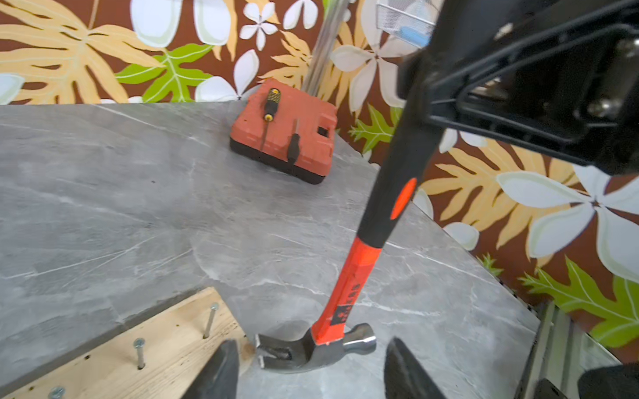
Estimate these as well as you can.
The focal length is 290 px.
Find the depth of the plank seen at (x=96, y=386).
1) 9.8 centimetres
2) 47.6 centimetres
3) 21.7 centimetres
4) 104.7 centimetres
3) 21.7 centimetres

Would you say the spot at (x=372, y=21) lies more than 60 centimetres from where the camera is?
1) Yes
2) No
1) Yes

Can you tell how far the spot at (x=579, y=242) is from the camera?
1) 197.4 centimetres
2) 377.4 centimetres
3) 54.0 centimetres
4) 103.2 centimetres
3) 54.0 centimetres

How far into the scene is the spot at (x=143, y=361), counting from the camera?
1) 94.5 centimetres
2) 46.8 centimetres
3) 23.1 centimetres
3) 23.1 centimetres

